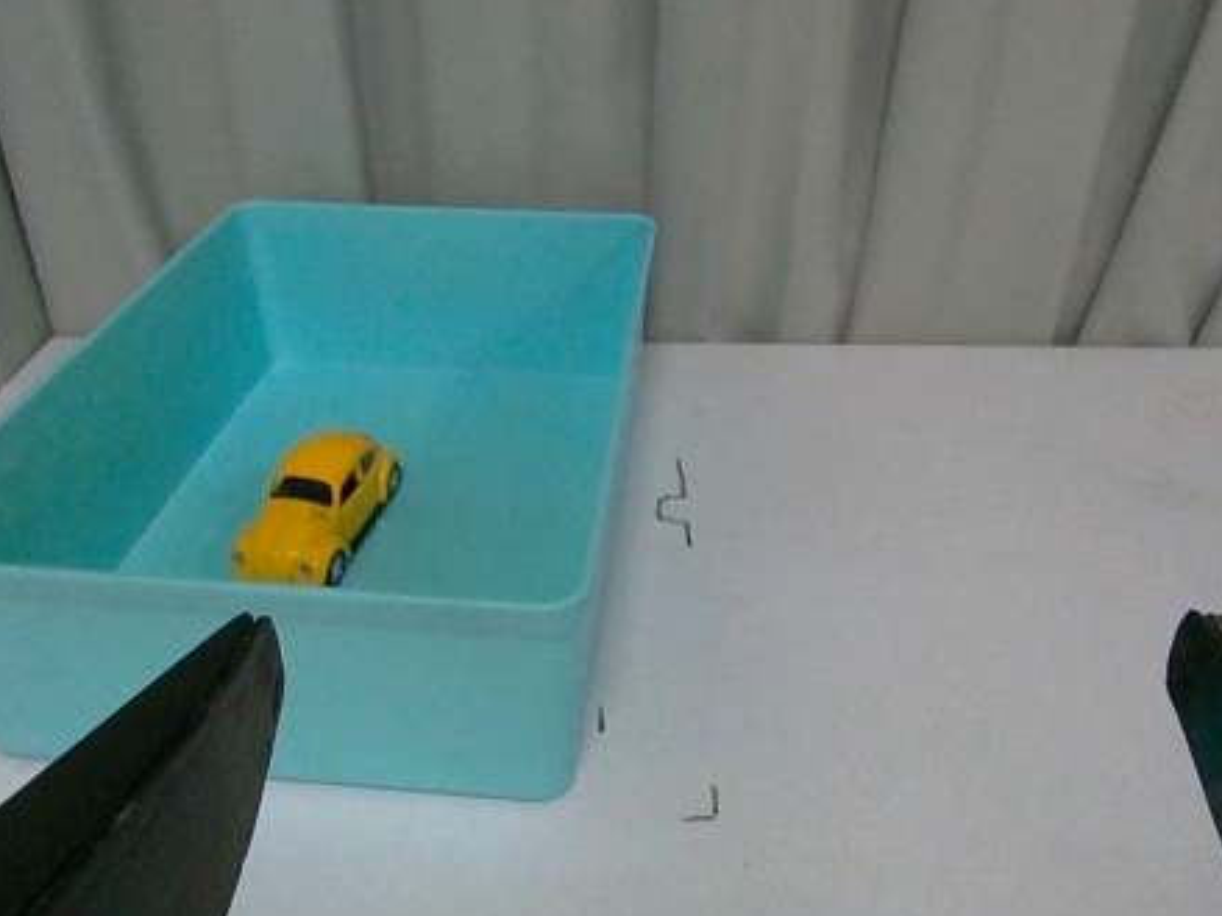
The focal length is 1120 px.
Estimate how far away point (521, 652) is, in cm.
35.3
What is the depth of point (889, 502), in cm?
56.3
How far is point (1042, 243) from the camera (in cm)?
61.6
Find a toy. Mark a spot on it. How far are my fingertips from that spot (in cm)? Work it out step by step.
Where the fingertips would meet: at (706, 623), depth ~ 10.2 cm
Toy: at (335, 483), depth ~ 47.4 cm
Forward = object depth - fingertip depth = 47.4 - 10.2 = 37.2 cm
Right of the fingertips ~ -12.5 cm
Down from the fingertips ~ 1.9 cm
Straight-line distance = sqrt(forward**2 + right**2 + down**2) = sqrt(37.2**2 + (-12.5)**2 + 1.9**2) = 39.3 cm
